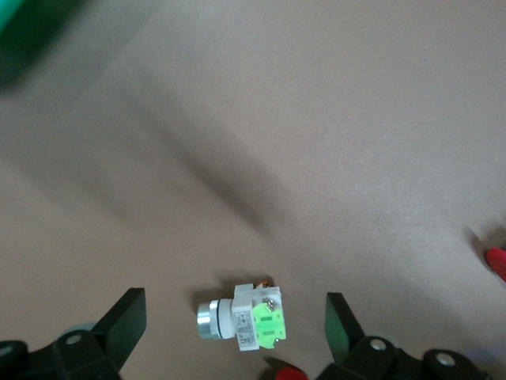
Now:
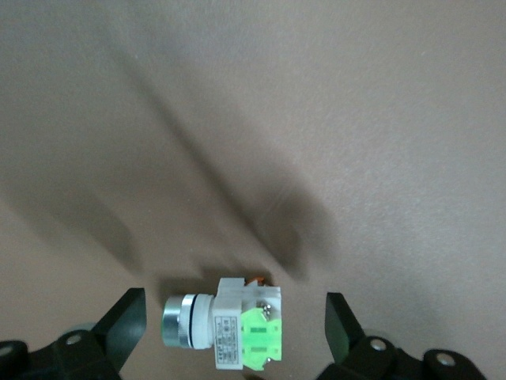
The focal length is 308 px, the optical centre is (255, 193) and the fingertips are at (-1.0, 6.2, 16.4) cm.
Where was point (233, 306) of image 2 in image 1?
[246, 303]
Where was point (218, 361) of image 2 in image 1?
[241, 345]
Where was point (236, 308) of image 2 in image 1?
[248, 305]
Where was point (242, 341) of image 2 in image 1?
[256, 328]
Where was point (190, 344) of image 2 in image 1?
[220, 336]
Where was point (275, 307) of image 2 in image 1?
[276, 301]
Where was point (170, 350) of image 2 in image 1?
[206, 342]
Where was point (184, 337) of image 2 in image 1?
[215, 331]
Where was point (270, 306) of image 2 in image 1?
[273, 301]
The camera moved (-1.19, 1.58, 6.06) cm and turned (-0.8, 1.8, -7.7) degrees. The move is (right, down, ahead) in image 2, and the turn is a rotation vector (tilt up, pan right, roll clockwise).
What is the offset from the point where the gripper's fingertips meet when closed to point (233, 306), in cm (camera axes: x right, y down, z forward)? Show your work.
Match in image 1: (246, 303)
Lens distortion: small
With the camera's turn undone = (246, 303) rotated by (0.8, -1.8, 7.7) degrees = (222, 296)
Parallax in x = 222 - 233 = -11 px
Pixels from centre = 222 - 255 = -33 px
Depth = (focal length × move right - pixels from centre × move ahead) / parallax = (308 × (-1.19) - (-33) × 6.06) / (-11) = (-366.52 - (-199.98)) / (-11) = -166.54 / (-11) = 15.1 cm
Right of the camera = (x - centre x) × depth / focal length = (233 - 255) × 15.1 / 308 = -1.1 cm
Down from the camera = (y - centre y) × depth / focal length = (306 - 193) × 15.1 / 308 = 5.5 cm
From the fingertips = (right, down, depth) - fingertips = (-1.1, 5.5, 15.1) - (-1.0, 6.2, 16.4) = (-0.1, -0.7, -1.3) cm
Would closing now pinch that exact spot? yes
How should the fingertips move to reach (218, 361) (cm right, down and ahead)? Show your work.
Match in image 1: (241, 345)
Lens distortion: small
With the camera's turn undone = (241, 345) rotated by (0.8, -1.8, 7.7) degrees = (212, 336)
Parallax in y = 336 - 361 = -25 px
Pixels from centre = 336 - 193 = 143 px
Depth = (focal length × move down - pixels from centre × move ahead) / parallax = (308 × 1.58 - 143 × 6.06) / (-25) = (486.64 - 866.58) / (-25) = -379.94 / (-25) = 15.2 cm
Right of the camera = (x - centre x) × depth / focal length = (218 - 255) × 15.2 / 308 = -1.8 cm
Down from the camera = (y - centre y) × depth / focal length = (361 - 193) × 15.2 / 308 = 8.3 cm
From the fingertips = (right, down, depth) - fingertips = (-1.8, 8.3, 15.2) - (-1.0, 6.2, 16.4) = (-0.8, 2.1, -1.2) cm
Would closing now pinch that exact spot? no
